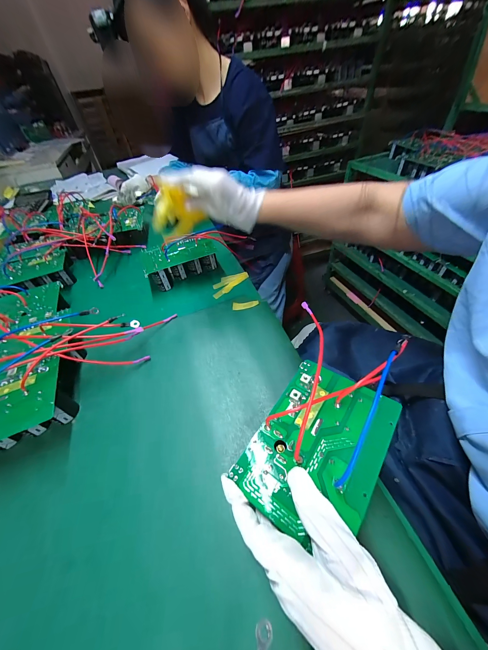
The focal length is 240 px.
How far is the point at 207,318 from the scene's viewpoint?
0.45 metres

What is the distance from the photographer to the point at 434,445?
31.4 cm

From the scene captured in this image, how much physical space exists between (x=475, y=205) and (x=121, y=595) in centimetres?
52.4

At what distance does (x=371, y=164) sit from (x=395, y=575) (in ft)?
4.01

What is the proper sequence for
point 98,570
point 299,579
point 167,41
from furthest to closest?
point 167,41 > point 98,570 > point 299,579

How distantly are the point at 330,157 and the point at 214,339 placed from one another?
1.38m

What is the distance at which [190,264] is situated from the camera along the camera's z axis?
1.735 feet

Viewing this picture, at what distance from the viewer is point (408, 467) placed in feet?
1.07

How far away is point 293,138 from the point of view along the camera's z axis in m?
1.17

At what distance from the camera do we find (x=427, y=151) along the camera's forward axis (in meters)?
0.83

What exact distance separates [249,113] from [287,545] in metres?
0.92

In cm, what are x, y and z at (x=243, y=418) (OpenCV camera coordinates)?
(-0.1, 12.3, 31.6)

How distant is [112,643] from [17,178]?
1624 mm

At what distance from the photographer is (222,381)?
35.8 centimetres

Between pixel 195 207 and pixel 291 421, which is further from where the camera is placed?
pixel 195 207

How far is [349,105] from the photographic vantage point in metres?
1.16

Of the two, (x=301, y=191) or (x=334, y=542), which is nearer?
(x=334, y=542)

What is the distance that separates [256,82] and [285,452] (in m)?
0.91

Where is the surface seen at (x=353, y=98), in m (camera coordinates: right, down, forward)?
(0.541, -1.126, 1.191)

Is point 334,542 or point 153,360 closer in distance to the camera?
point 334,542

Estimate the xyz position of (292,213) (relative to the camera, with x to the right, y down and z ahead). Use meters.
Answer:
(0.079, -0.183, 0.393)

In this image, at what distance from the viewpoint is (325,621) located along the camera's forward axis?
0.15 m

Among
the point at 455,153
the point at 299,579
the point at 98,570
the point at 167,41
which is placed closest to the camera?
the point at 299,579
